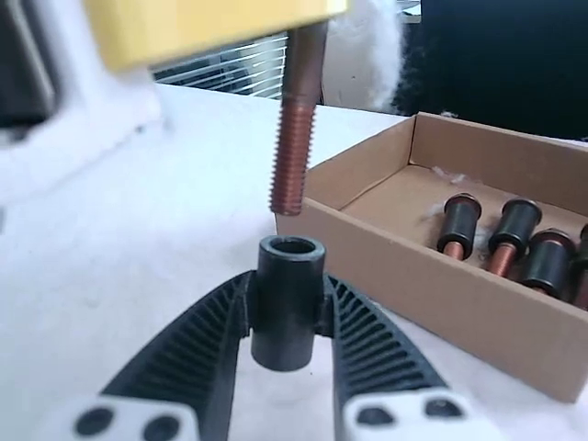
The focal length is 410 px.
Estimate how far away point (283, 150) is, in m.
0.101
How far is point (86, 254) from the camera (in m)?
0.246
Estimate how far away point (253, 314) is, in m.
0.124
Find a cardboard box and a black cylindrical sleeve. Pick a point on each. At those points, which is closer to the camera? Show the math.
Cardboard box: at (413, 266), depth ≈ 17.5 cm
Black cylindrical sleeve: at (289, 321), depth ≈ 12.3 cm
Compare the depths: 12.3 < 17.5
Closer to the camera: black cylindrical sleeve
